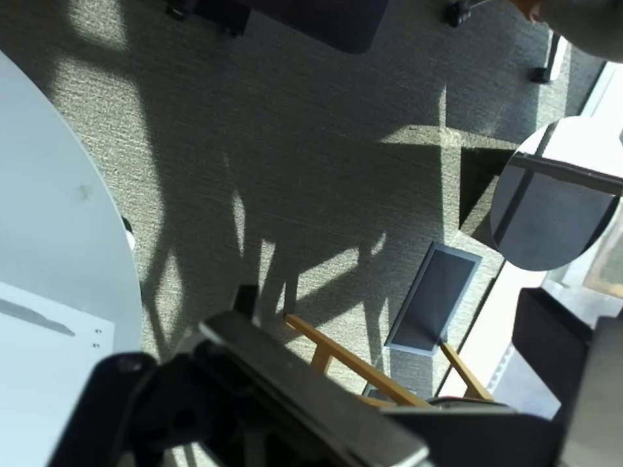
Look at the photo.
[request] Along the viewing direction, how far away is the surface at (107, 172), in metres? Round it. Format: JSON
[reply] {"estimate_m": 1.3}
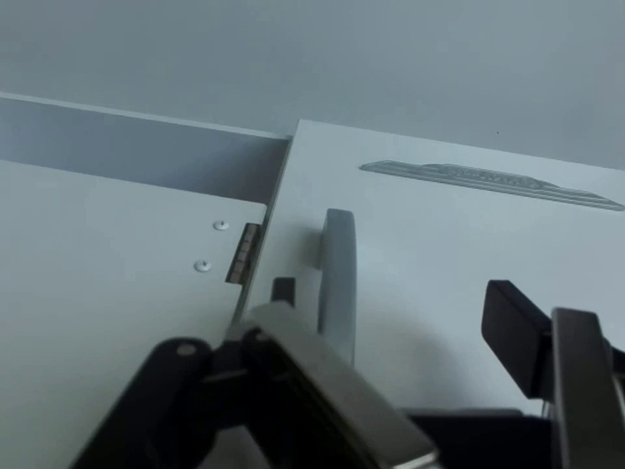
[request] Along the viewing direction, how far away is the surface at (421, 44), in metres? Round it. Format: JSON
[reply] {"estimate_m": 0.4}
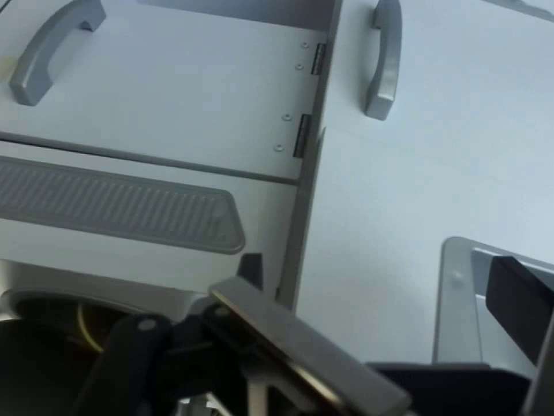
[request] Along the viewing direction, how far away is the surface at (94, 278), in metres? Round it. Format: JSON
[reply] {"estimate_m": 0.3}
